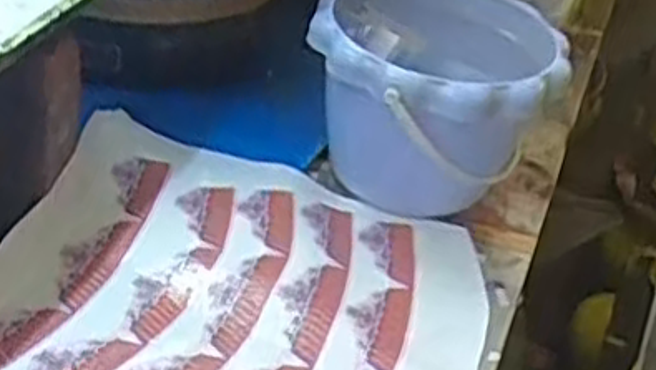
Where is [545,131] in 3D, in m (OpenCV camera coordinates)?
(0.157, -0.038, 0.768)

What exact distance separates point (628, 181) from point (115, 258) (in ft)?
3.074

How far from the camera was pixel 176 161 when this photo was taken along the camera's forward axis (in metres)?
0.676

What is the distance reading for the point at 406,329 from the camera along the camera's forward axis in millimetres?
585

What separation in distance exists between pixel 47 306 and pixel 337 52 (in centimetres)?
22.2

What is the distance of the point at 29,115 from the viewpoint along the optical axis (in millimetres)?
536

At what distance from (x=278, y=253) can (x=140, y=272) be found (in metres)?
0.082

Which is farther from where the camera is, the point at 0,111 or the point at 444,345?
the point at 444,345

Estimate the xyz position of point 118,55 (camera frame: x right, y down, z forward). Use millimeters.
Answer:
(-143, -89, 707)

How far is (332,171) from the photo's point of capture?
697 mm

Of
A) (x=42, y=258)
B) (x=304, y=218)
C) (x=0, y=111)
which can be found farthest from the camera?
(x=304, y=218)

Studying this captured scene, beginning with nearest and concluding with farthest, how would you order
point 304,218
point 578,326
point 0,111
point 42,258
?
point 0,111 < point 42,258 < point 304,218 < point 578,326

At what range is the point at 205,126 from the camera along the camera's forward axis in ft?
2.344

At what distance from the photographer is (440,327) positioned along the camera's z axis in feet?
1.943

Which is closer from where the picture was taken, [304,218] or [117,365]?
[117,365]

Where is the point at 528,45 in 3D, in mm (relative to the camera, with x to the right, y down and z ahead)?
(128, -89, 677)

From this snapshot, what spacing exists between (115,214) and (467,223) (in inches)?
8.93

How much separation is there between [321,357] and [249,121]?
244 mm

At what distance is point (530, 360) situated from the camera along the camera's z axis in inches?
47.86

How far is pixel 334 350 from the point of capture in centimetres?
55.9

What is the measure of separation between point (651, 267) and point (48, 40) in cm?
88.1

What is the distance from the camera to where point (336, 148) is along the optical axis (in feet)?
2.231
